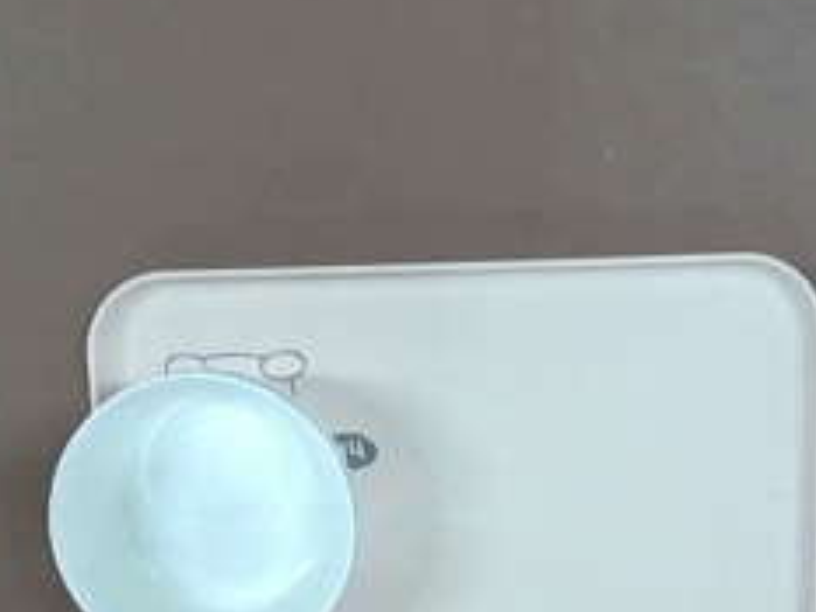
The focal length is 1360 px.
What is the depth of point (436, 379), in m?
0.572
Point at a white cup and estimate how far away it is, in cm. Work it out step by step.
Location: (197, 508)
Edge pixels: (50, 522), (351, 522)
Size in the image = 351 - 50 = 301 px
Physical size ~ 11.7 cm
Distance from the camera = focal length * physical size / size in the image = 1360 * 11.7 / 301 = 52.9 cm
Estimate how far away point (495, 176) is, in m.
0.556
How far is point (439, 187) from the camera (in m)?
0.557
